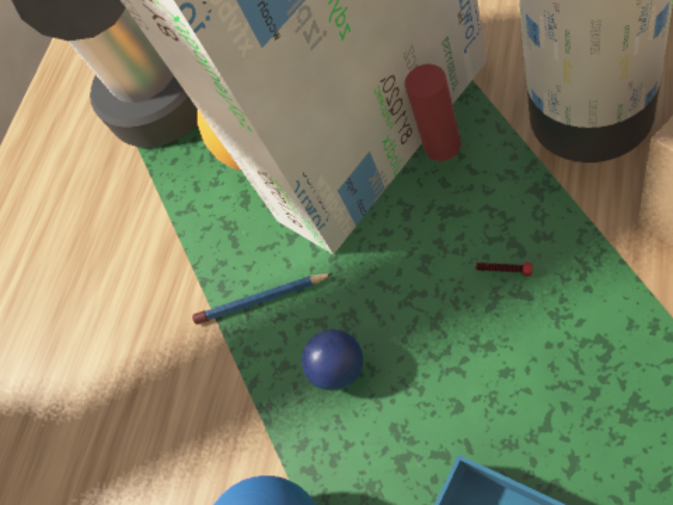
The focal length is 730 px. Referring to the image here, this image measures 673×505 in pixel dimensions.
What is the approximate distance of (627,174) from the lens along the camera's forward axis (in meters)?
0.482

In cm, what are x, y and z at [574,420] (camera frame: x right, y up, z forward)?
(14.0, -9.9, 41.6)

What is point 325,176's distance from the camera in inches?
18.39

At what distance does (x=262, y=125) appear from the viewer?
401 millimetres

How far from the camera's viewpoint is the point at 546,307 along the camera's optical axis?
1.490 feet

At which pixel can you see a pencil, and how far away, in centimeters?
(258,298), 51.1 centimeters

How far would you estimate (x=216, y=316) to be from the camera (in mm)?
517

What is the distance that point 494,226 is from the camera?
492mm

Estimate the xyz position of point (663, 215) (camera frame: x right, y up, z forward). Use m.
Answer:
(0.200, 0.023, 0.430)

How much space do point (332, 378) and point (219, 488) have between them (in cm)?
10.4

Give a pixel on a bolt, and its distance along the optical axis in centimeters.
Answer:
(505, 267), 46.8 centimeters

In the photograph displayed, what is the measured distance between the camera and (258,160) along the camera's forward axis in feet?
1.455

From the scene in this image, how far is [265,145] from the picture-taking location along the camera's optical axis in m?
0.410
